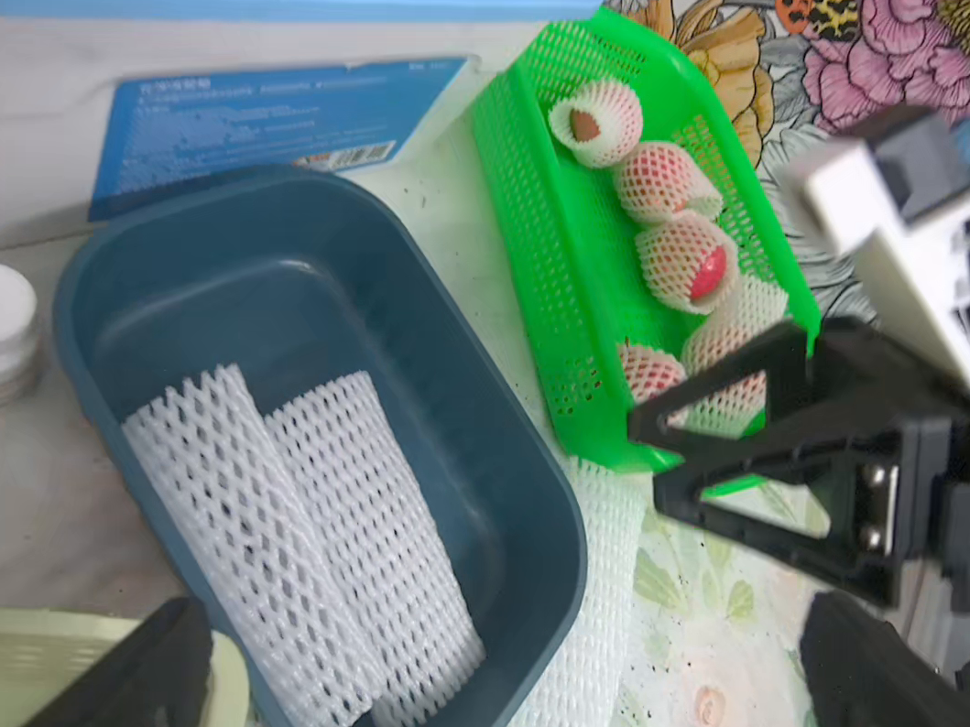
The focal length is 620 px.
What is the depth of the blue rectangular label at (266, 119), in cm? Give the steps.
True size ≈ 17.8 cm
Edges: (103, 153), (451, 81)
Size in the image = √((451 - 103)² + (153 - 81)²) = 355 px
Distance = focal length × true size / size in the image = 620 × 17.8 / 355 = 31.1 cm
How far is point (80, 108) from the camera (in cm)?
21.7
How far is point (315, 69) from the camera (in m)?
0.275
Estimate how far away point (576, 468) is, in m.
0.410
